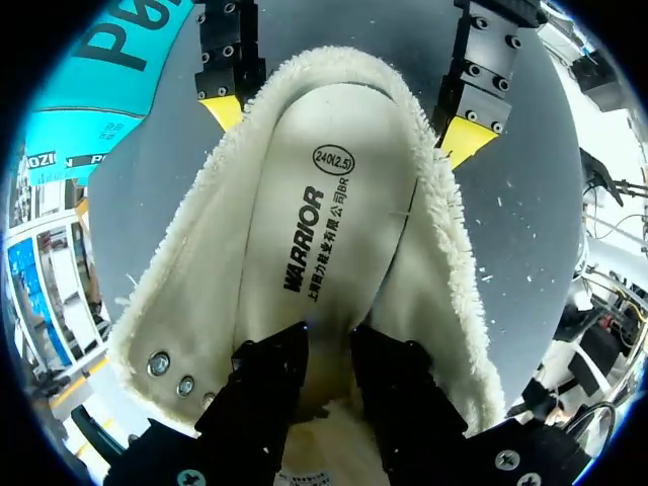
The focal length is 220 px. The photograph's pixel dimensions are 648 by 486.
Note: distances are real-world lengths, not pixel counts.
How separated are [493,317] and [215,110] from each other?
0.619 feet

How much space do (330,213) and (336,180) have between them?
0.046ft

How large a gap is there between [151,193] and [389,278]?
19.8cm

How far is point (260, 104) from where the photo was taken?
0.061 meters

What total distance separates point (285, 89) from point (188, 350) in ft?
0.350

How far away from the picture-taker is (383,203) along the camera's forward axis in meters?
0.084

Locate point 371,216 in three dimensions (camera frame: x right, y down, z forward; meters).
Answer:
(0.017, -0.014, 0.087)

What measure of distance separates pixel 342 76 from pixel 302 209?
0.193 ft

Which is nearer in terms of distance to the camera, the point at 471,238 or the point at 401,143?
the point at 401,143

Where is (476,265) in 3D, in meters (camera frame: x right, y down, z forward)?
(0.083, 0.009, 0.101)

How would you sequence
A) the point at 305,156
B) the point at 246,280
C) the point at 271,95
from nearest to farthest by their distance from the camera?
the point at 271,95 < the point at 305,156 < the point at 246,280

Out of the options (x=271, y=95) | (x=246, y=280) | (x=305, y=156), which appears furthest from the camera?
(x=246, y=280)

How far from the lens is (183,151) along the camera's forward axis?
11.9 centimetres

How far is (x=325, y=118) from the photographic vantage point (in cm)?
7.3

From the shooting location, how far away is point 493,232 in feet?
0.311

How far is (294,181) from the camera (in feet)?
0.288

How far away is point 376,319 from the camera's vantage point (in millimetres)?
100

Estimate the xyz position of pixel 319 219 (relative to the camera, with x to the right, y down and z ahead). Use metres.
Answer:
(-0.005, -0.013, 0.091)

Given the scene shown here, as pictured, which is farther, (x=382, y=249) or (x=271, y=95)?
(x=382, y=249)

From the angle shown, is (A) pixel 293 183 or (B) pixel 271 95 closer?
(B) pixel 271 95

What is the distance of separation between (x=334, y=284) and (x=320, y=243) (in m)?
0.020

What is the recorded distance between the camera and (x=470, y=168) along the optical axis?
91mm

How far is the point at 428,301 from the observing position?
0.230 ft
